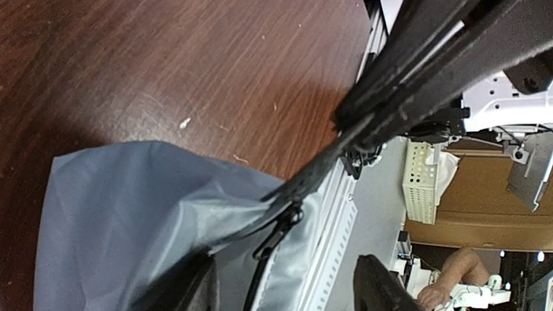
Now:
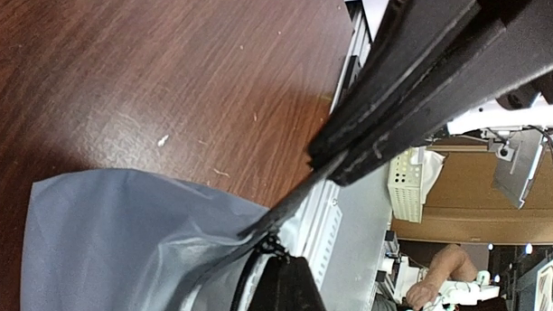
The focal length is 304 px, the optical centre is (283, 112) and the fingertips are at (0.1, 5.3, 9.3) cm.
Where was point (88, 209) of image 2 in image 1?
[111, 180]
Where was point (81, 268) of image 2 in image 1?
[102, 238]
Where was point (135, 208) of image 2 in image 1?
[160, 177]
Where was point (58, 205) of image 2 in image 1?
[79, 178]
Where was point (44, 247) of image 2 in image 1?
[63, 219]
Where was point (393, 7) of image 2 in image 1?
out of view
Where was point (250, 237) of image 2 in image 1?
[274, 200]
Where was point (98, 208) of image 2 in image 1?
[122, 178]
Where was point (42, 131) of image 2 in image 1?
[66, 106]
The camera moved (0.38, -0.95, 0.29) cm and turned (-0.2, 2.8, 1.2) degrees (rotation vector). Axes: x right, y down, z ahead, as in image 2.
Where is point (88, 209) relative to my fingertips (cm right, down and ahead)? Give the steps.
Match in image 1: (111, 180)
Lens distortion: too large to triangulate
Depth ~ 9.1 cm
Right of the camera ~ -7.1 cm
Down from the camera ~ 3.5 cm
Offset = (right, down, depth) - fingertips = (-7.1, 3.5, 9.1) - (0.1, 5.3, 9.3) = (-7.2, -1.8, -0.2) cm
Would closing now pinch that exact spot? no
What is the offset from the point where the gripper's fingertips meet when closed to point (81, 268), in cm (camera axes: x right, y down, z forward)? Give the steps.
Match in image 1: (102, 238)
Lens distortion: too large to triangulate
Depth ~ 7.7 cm
Right of the camera ~ -6.7 cm
Down from the camera ~ 5.2 cm
Offset = (right, down, depth) - fingertips = (-6.7, 5.2, 7.7) - (0.1, 5.3, 9.3) = (-6.8, -0.1, -1.6) cm
Would closing now pinch that exact spot? no
